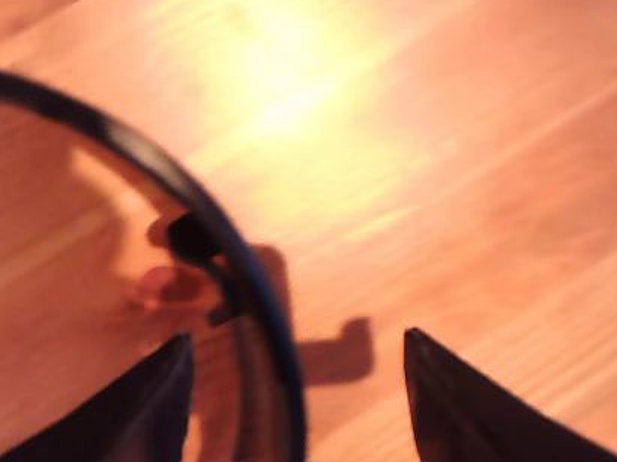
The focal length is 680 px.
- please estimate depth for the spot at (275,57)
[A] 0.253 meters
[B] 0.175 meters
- [B]
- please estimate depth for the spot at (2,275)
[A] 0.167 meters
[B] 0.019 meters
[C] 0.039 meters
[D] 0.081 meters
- [A]
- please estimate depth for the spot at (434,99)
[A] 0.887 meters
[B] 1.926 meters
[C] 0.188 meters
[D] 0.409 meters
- [C]
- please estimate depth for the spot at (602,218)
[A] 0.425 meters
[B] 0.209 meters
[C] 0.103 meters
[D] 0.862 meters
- [B]
